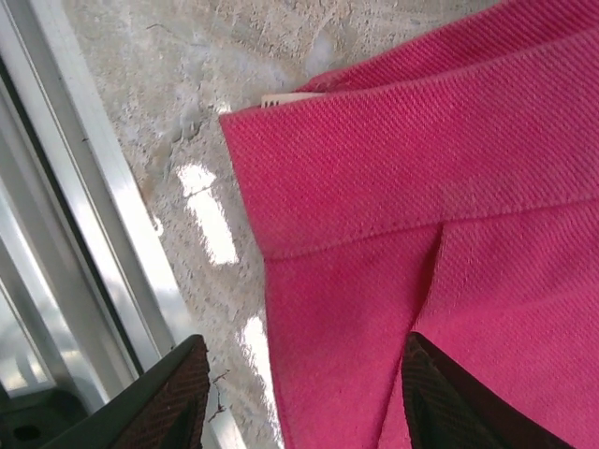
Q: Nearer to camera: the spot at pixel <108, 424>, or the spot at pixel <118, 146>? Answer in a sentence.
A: It looks like the spot at pixel <108, 424> is nearer.
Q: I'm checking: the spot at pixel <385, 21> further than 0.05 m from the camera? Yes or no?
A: yes
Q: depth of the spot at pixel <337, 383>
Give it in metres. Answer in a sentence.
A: It's roughly 0.122 m from the lens.
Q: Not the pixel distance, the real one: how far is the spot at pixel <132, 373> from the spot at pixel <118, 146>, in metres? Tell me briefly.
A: approx 0.090 m
